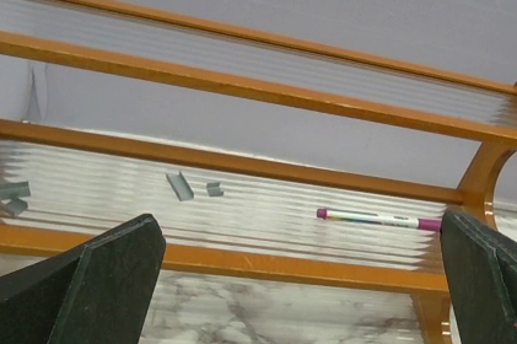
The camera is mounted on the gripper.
- end effector approach distance the pink-capped pen @ (380, 219): 17 centimetres
- the pink-capped pen @ (380, 219) lateral offset from jaws: Right: 6 centimetres
